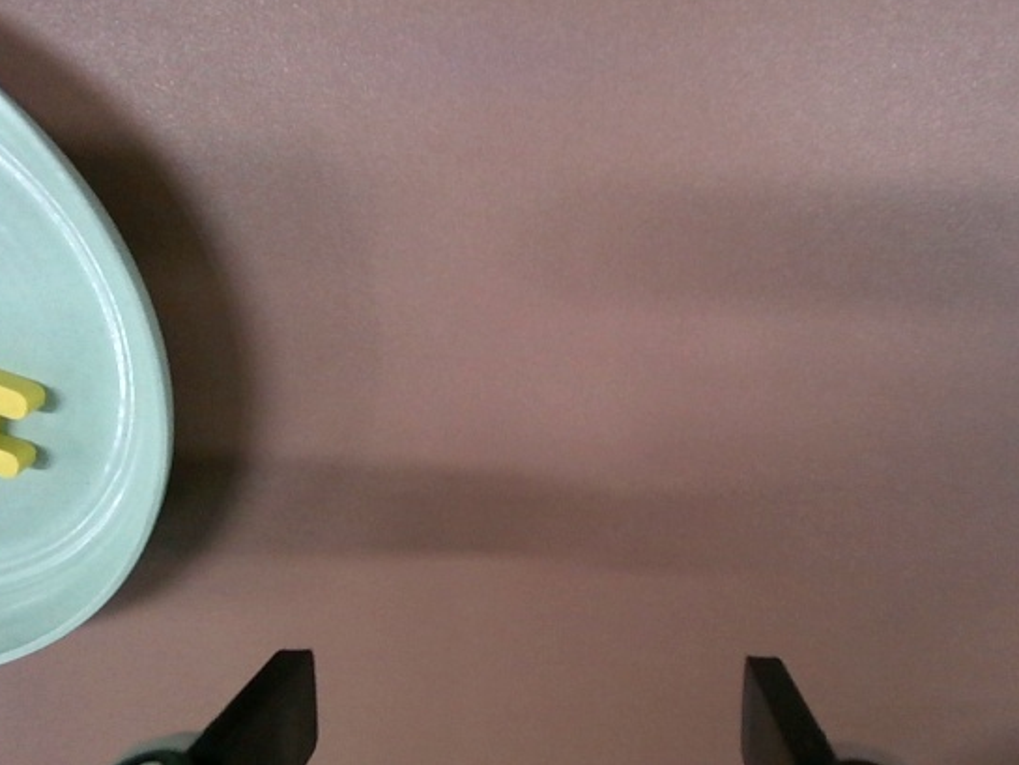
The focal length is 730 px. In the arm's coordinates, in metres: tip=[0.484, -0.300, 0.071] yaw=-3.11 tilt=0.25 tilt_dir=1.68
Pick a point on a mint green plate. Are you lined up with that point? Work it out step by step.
Mint green plate: at (60, 307)
Spot straight below the gripper: (538, 528)
Offset right in the image ~ -0.133 m
Offset up in the image ~ 0.078 m
Image right, in the arm's axes = (cos(yaw), sin(yaw)) = (cos(-3.11), sin(-3.11)) = (-1.000, -0.032)
Image up, in the arm's axes = (-sin(yaw), cos(yaw)) = (0.032, -1.000)
Move = offset right * image right + offset up * image up = -0.133 * (-1.000, -0.032) + 0.078 * (0.032, -1.000) = (0.135, -0.074) m
Target = tip + move = (0.484, -0.300) + (0.135, -0.074) = (0.619, -0.374) m
Distance to move = sqrt(0.135**2 + (-0.074)**2) = 0.154 m
Lined up (within 0.02 m)? 0.154 >= 0.02, so no
